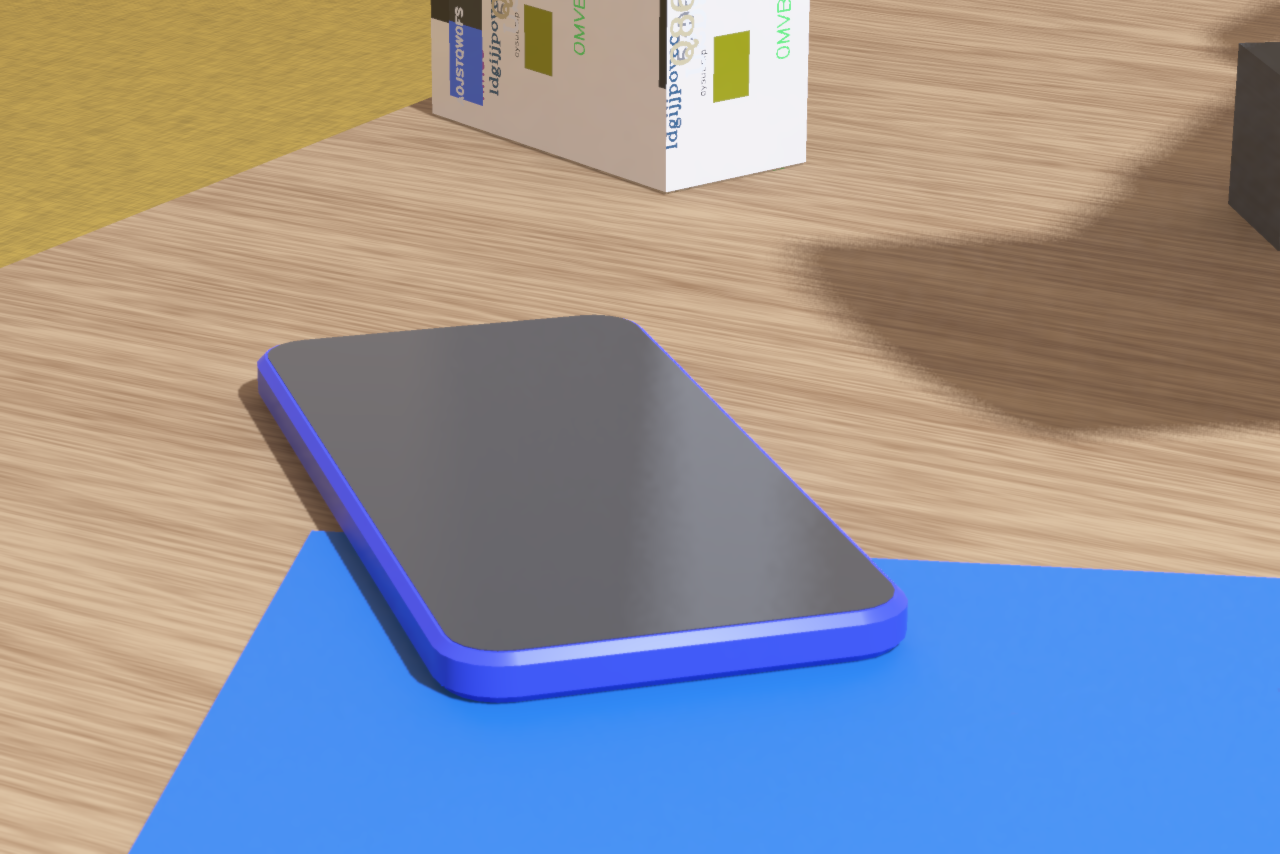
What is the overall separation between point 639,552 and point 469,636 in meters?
0.042

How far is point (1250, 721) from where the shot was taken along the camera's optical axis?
498mm

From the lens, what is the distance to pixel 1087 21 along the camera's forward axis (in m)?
0.931

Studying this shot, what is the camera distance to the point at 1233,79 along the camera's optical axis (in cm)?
87.0

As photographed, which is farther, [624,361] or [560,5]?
[560,5]

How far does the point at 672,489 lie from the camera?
22.18 inches

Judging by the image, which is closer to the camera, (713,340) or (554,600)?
(554,600)

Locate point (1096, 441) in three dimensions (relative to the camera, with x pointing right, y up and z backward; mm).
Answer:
(82, -3, -614)

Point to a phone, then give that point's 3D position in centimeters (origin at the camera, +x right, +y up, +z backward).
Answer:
(569, 510), at (-1.1, -1.4, -55.4)

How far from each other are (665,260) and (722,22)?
0.236 ft

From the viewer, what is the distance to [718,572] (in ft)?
1.737

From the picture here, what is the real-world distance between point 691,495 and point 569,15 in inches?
9.56

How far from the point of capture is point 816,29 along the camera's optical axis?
0.920 meters

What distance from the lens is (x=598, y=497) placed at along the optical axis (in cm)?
56.0

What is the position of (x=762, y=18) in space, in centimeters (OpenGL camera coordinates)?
(2.8, 9.2, -76.8)

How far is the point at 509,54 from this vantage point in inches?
31.47

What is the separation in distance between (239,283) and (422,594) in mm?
195

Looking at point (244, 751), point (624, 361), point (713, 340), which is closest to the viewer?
point (244, 751)
